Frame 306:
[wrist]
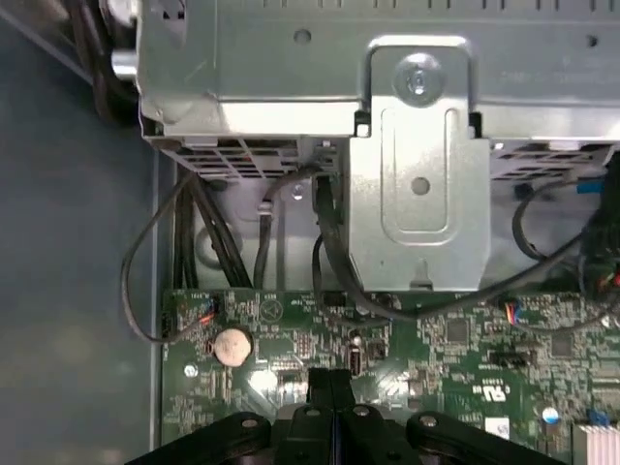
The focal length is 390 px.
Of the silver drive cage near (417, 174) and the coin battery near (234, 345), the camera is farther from the coin battery.
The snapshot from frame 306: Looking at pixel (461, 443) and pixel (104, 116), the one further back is pixel (104, 116).
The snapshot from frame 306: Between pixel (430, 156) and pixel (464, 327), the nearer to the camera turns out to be pixel (430, 156).
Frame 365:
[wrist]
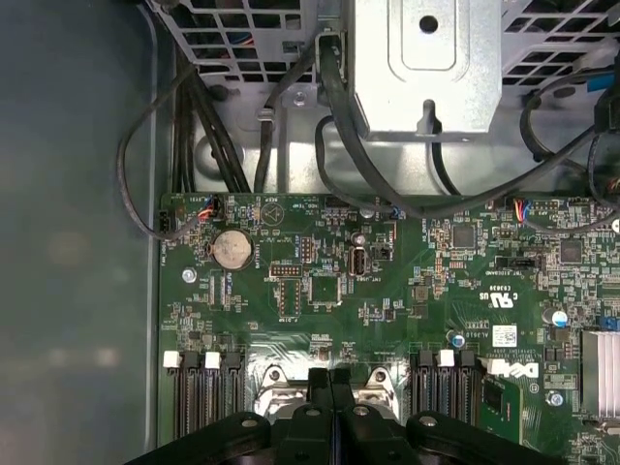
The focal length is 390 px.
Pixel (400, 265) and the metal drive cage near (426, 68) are 10.7cm apart.
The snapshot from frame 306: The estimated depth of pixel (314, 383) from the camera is 14.1cm.
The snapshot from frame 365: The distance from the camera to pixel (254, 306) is 20.4cm.
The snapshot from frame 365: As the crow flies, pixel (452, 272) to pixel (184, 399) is 15.6cm.
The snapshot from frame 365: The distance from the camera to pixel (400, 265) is 20.4cm.
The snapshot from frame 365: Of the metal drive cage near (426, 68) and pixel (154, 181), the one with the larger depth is pixel (154, 181).
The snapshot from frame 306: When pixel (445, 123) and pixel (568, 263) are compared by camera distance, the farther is pixel (568, 263).
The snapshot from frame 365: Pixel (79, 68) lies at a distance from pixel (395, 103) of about 11.1cm.
